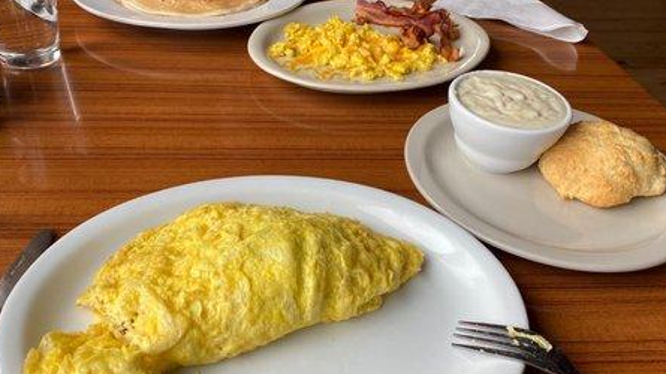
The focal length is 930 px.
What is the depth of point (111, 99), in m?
0.695
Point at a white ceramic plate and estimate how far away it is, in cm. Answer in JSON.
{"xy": [548, 214], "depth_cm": 59.2}
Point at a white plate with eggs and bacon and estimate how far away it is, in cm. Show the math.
Pixel: (368, 47)
Edges: (249, 47), (488, 44)
Size in the image = sqrt((488 - 249)^2 + (47 - 44)^2) = 239 px
Actual size ≈ 19.6 cm
Distance = focal length * actual size / size in the image = 930 * 19.6 / 239 = 76.3 cm
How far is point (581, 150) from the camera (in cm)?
60.4
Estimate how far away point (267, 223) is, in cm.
53.0
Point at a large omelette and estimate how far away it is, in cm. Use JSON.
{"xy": [210, 302], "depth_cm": 49.8}
